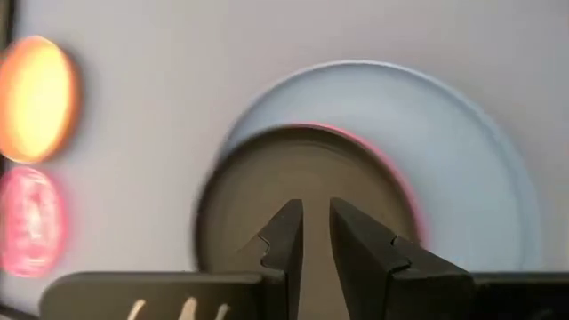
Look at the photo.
(1) how far the black plate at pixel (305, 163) from gripper fingers
(in cm)
Solution: 13.3 cm
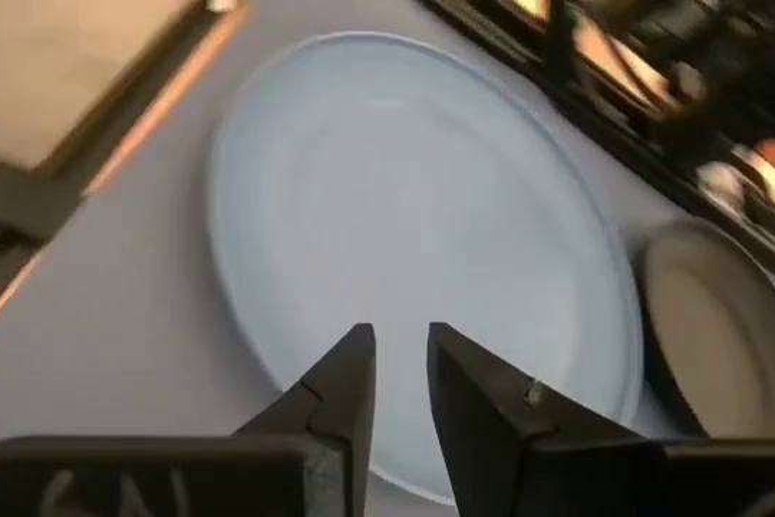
(2) how far the wide light-blue plate at pixel (406, 216) from gripper fingers
(in cm)
Solution: 14.2 cm
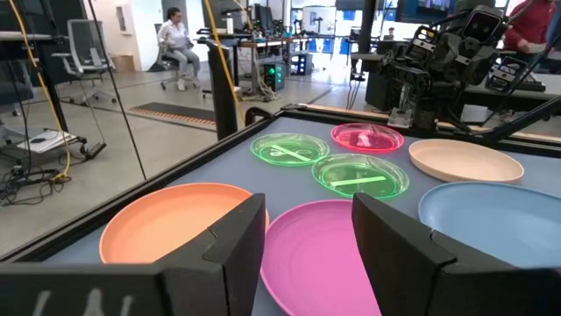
(3) how far the large light-blue plate at pixel (501, 218) from gripper fingers
(in cm)
Solution: 39.6 cm
